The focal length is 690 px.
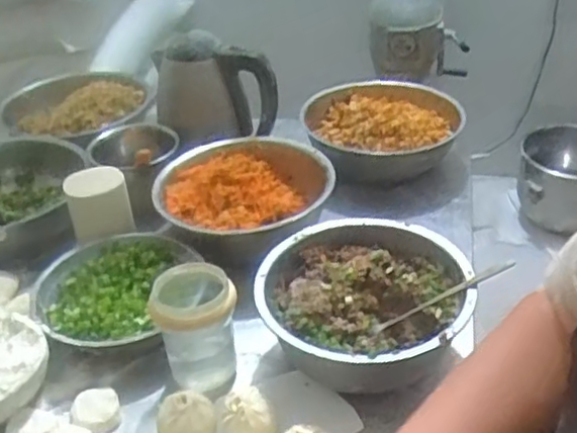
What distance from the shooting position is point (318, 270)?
2.604 ft

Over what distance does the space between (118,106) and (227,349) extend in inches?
21.42

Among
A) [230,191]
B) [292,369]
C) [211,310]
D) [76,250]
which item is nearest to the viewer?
[211,310]

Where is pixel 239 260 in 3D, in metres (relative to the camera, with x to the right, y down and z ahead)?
(-0.060, 0.055, 0.859)

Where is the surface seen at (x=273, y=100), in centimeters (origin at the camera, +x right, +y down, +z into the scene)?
(-2.5, -19.0, 113.3)

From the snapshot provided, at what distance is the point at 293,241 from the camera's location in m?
0.816

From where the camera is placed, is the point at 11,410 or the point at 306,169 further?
the point at 306,169

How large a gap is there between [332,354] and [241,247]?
234 millimetres

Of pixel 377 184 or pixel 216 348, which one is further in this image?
pixel 377 184

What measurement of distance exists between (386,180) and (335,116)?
0.463 feet

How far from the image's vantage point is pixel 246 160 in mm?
1015

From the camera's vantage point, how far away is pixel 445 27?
5.681 feet

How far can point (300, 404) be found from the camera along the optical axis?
73.9 cm

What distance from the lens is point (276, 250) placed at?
0.803 m

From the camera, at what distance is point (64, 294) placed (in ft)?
2.775

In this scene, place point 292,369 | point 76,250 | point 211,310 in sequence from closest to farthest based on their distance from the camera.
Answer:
1. point 211,310
2. point 292,369
3. point 76,250

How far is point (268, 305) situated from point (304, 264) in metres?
0.074

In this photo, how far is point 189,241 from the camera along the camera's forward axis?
2.917ft

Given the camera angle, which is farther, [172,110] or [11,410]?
[172,110]

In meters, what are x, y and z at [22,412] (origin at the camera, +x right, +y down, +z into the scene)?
(-0.279, 0.205, 0.735)

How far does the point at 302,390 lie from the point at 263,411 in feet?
0.266

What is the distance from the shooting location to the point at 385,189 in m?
1.117

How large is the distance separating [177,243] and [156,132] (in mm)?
257
